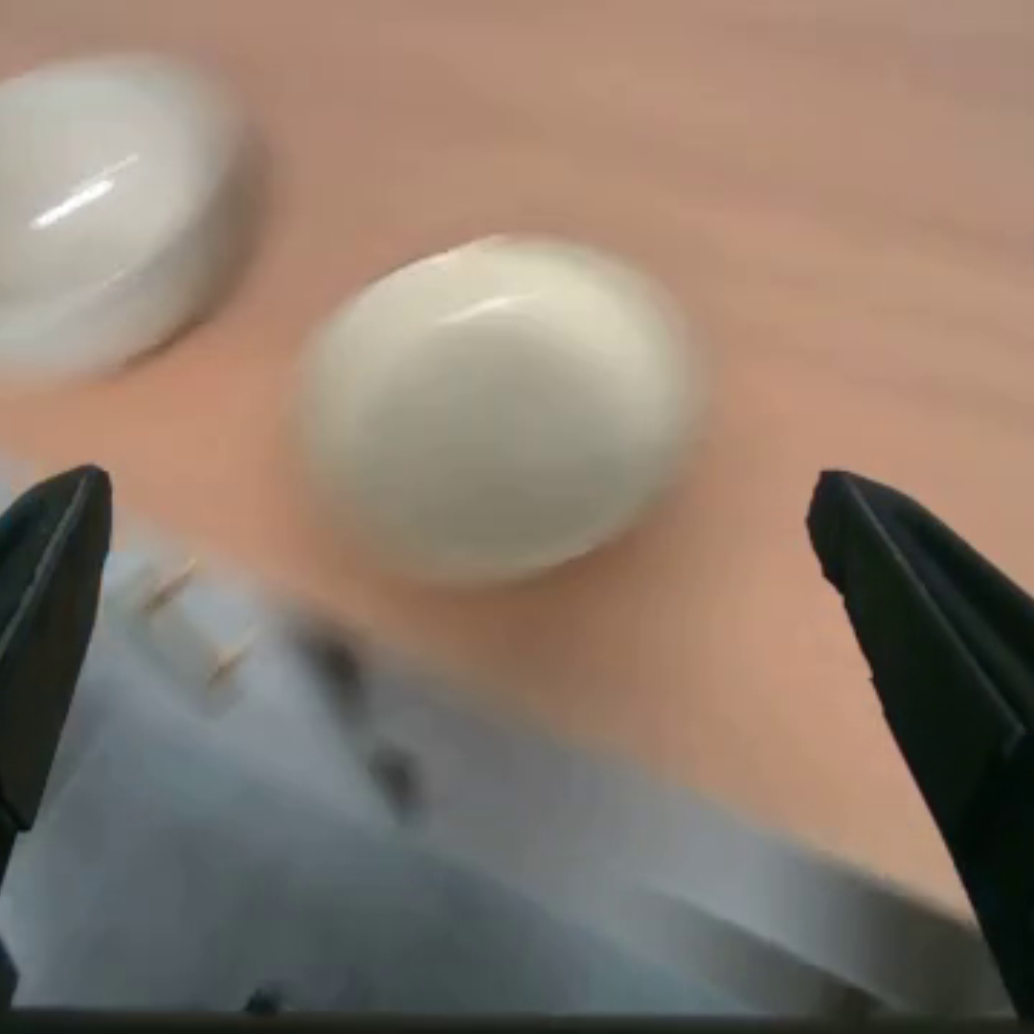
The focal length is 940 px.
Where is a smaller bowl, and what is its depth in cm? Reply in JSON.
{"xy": [53, 219], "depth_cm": 42.8}
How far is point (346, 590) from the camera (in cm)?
33.3
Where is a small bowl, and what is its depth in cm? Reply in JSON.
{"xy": [501, 397], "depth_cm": 36.1}
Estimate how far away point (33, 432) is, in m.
0.398
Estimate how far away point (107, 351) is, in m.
0.363
